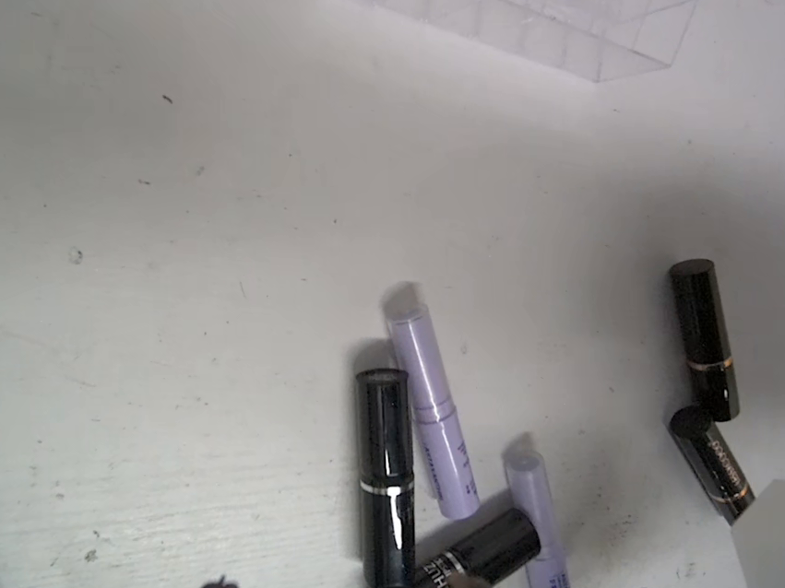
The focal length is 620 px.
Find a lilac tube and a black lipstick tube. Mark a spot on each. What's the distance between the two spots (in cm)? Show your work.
Lilac tube: at (411, 327), depth ≈ 23.3 cm
Black lipstick tube: at (381, 385), depth ≈ 22.5 cm
Offset across the image ≈ 2.2 cm
Depth offset = 23.3 - 22.5 = 0.8 cm
Total distance = √(offset across the image² + depth offset²) = √(2.2² + 0.8²) = 2.3 cm
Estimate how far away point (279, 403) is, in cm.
22.4
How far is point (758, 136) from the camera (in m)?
0.346
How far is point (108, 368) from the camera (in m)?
0.197
